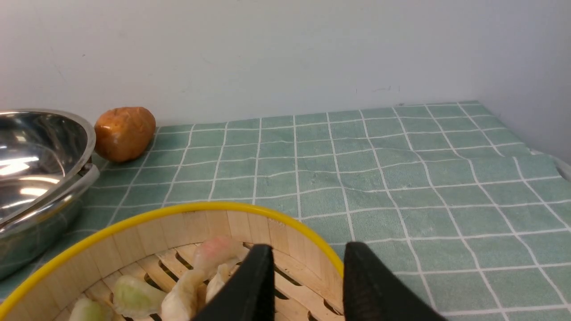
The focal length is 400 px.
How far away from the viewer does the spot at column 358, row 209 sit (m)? It's 0.405 metres away.
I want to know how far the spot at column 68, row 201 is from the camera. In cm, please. 35.0 centimetres or so.
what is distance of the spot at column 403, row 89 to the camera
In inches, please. About 23.1 inches from the camera.
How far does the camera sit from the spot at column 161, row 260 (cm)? I'd say 33.5 centimetres.
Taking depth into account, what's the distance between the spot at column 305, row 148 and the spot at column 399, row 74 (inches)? 7.1 inches or so.
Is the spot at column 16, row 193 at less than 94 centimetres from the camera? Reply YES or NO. YES
